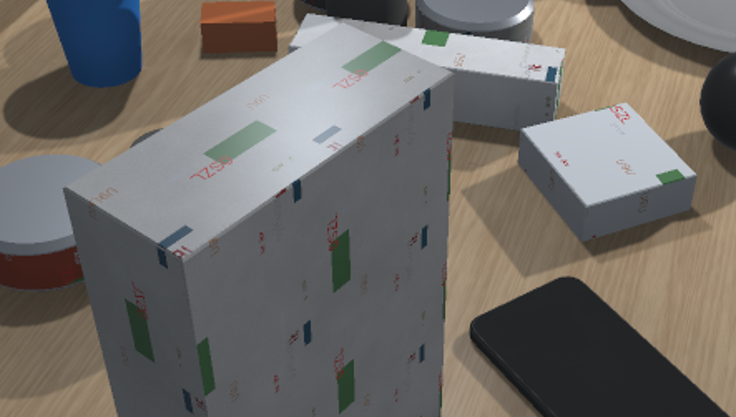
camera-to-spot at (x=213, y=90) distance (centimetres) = 80
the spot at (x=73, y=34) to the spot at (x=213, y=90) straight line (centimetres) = 9
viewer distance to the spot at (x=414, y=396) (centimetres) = 54
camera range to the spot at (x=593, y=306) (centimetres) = 62
